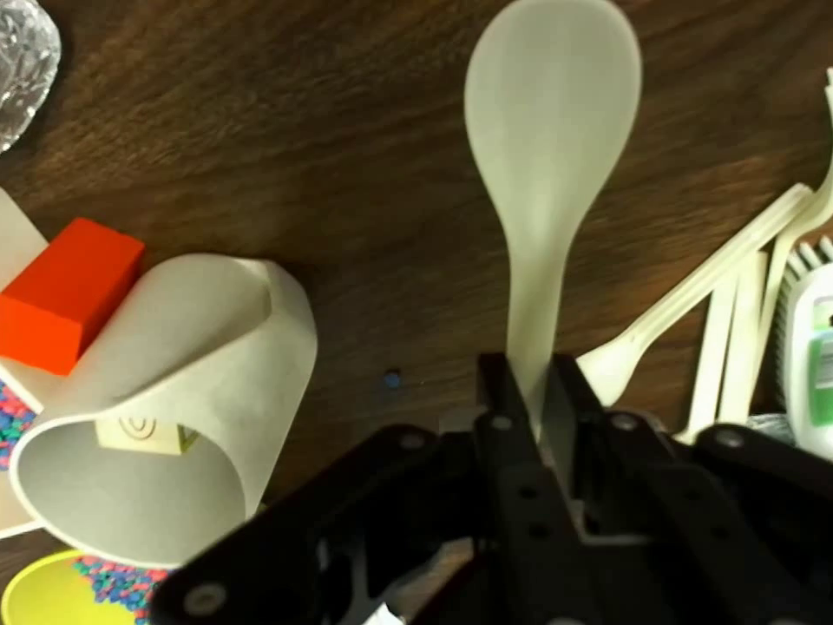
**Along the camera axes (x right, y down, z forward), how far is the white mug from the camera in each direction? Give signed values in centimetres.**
(-4.9, 2.1, 20.2)

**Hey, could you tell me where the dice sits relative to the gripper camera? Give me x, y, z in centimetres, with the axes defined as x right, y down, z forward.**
(-11.0, 4.8, 25.6)

